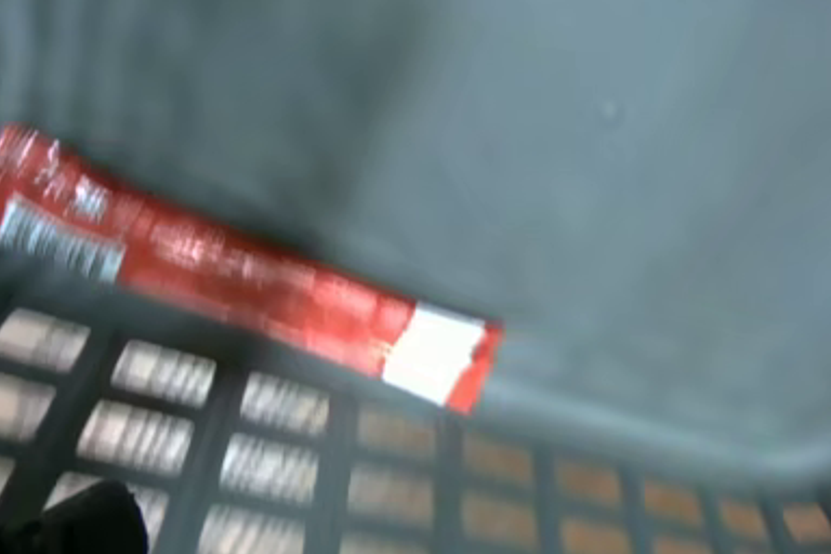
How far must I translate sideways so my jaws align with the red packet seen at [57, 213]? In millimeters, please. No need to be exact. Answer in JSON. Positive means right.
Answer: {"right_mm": -127}
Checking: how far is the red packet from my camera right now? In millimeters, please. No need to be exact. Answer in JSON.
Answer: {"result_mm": 197}
